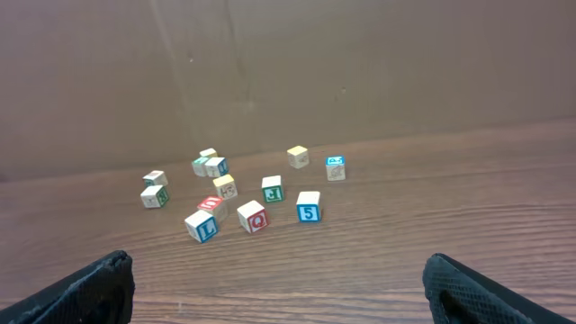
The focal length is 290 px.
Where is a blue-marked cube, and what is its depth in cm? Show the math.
Pixel: (201, 223)
Endpoints: (194, 213), (210, 238)
Size in the image = sqrt((210 - 194)^2 + (238 - 213)^2) = 30 px
Actual size: about 4.2 cm
Depth = focal length * actual size / size in the image = 290 * 4.2 / 30 = 40.6 cm
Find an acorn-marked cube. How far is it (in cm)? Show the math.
Pixel: (255, 220)
Endpoints: (246, 203), (258, 228)
Size in the image = sqrt((258 - 246)^2 + (228 - 203)^2) = 28 px
Actual size: about 3.9 cm
Depth = focal length * actual size / size in the image = 290 * 3.9 / 28 = 40.4 cm
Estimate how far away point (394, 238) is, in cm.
34.7
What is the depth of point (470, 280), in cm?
7.4
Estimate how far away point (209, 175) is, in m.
0.588
